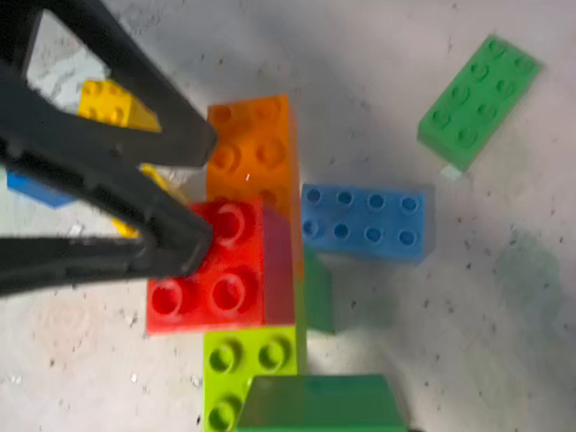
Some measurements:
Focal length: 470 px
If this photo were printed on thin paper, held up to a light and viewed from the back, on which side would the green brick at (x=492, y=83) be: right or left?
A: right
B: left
B: left

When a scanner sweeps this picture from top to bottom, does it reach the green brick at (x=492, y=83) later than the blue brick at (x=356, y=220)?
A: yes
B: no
B: no

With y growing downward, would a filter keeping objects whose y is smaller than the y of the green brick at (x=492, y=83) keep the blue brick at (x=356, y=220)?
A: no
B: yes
A: no

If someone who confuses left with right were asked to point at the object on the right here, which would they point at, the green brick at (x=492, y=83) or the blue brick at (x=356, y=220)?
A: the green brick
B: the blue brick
B: the blue brick

